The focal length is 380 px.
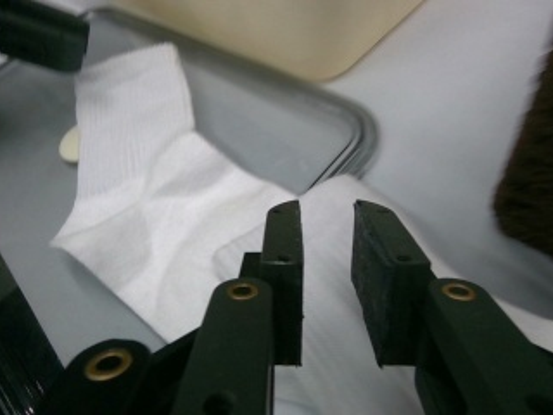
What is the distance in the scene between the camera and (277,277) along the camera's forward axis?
7.4cm

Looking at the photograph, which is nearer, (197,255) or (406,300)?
(406,300)

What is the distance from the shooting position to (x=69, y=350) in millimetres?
159

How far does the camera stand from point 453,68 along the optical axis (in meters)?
0.20

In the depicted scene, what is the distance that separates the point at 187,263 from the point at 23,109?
20.0cm

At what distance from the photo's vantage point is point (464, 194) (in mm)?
159

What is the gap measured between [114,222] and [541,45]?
243mm

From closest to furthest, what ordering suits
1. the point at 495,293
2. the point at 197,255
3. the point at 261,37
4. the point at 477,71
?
the point at 495,293, the point at 197,255, the point at 477,71, the point at 261,37

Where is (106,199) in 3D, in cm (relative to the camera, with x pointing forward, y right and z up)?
(19.4, -8.6, 0.4)

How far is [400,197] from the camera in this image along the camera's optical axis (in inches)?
6.51

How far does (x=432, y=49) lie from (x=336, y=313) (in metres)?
0.17

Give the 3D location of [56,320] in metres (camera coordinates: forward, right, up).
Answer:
(0.169, -0.096, -0.050)

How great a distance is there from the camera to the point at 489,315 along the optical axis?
0.06 m

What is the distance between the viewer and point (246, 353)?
0.06 meters

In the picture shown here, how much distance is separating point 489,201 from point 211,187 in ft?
0.41

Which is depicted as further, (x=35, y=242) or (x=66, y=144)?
(x=66, y=144)

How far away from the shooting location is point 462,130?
0.584 feet

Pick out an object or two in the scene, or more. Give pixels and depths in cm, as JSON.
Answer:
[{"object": "sock", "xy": [189, 215], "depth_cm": 17.9}]
